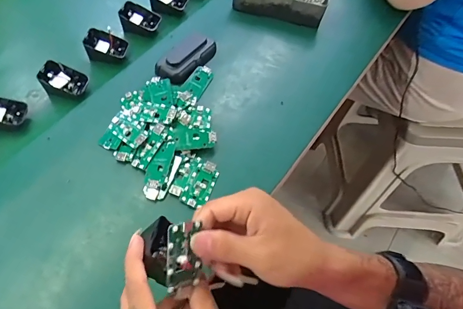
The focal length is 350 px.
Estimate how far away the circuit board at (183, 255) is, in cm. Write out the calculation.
Edge pixels: (185, 221), (182, 288)
Real size ≈ 5.4 cm
Apparent size = √((185 − 182)² + (288 − 221)²) = 67 px
Distance = focal length × real size ÷ apparent size = 350 × 5.4 ÷ 67 = 28.2 cm
